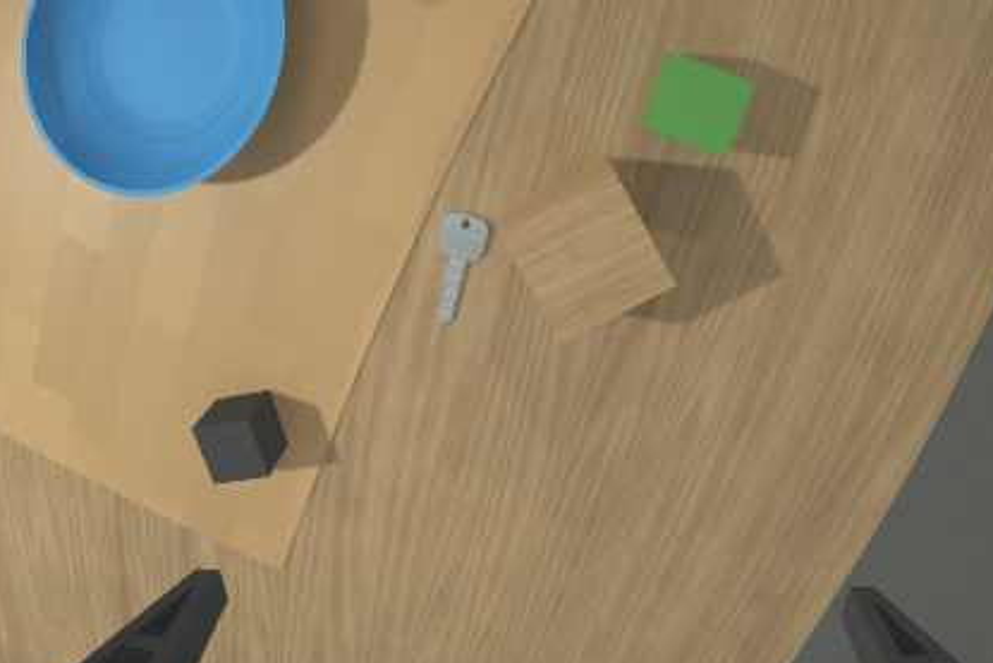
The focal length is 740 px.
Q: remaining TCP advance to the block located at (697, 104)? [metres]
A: About 0.206 m
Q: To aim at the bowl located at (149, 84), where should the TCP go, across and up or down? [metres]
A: 0.175 m to the left; 0.075 m up
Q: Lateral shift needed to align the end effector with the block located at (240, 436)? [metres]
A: 0.142 m to the left
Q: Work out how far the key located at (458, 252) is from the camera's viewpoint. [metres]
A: About 0.314 m
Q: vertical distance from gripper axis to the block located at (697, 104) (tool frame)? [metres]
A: 0.055 m up
